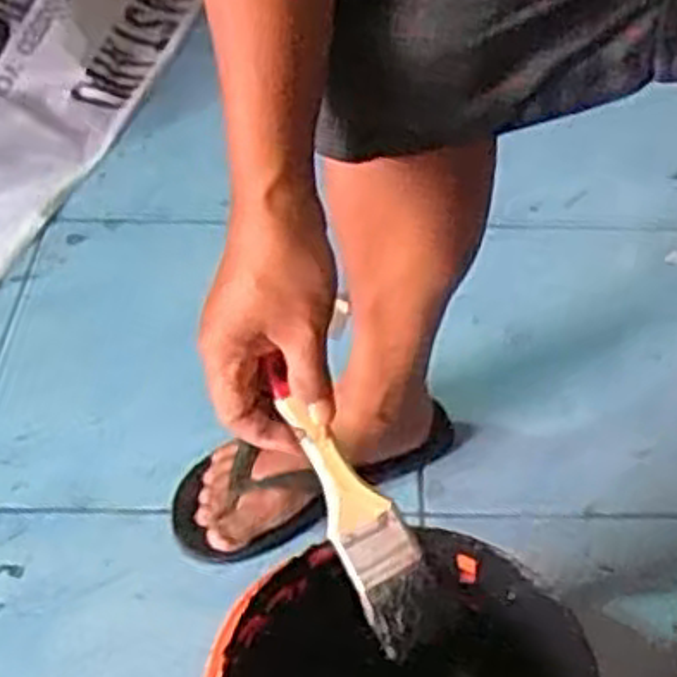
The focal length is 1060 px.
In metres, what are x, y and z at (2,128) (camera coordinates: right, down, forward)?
(-0.393, -0.247, 1.253)

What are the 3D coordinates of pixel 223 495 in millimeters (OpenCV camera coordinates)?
(-92, 125, 858)

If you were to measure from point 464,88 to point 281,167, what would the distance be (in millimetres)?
119

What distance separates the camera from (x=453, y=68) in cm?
54.4

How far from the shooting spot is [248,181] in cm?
50.0

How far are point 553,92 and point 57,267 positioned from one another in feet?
2.24

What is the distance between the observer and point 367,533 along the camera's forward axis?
21.69 inches

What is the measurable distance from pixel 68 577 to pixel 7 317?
31.5cm

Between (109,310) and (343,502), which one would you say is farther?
(109,310)

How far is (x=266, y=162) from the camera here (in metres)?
0.49

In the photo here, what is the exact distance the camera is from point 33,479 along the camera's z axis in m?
0.91

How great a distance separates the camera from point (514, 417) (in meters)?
0.98

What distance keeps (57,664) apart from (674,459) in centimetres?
54.1

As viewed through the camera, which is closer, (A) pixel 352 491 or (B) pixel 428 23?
(B) pixel 428 23

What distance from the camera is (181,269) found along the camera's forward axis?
1.09m

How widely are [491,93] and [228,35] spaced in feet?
0.51

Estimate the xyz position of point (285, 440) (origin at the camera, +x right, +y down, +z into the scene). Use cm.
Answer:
(-2.7, 5.2, 54.9)

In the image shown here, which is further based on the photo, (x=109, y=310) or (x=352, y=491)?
(x=109, y=310)

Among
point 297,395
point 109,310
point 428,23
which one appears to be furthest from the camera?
point 109,310

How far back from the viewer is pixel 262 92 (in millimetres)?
480

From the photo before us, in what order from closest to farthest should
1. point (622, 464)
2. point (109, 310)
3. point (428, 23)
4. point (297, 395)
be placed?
point (428, 23) → point (297, 395) → point (622, 464) → point (109, 310)

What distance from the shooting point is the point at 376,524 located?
55.2 centimetres

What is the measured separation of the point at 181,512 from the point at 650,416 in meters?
0.43
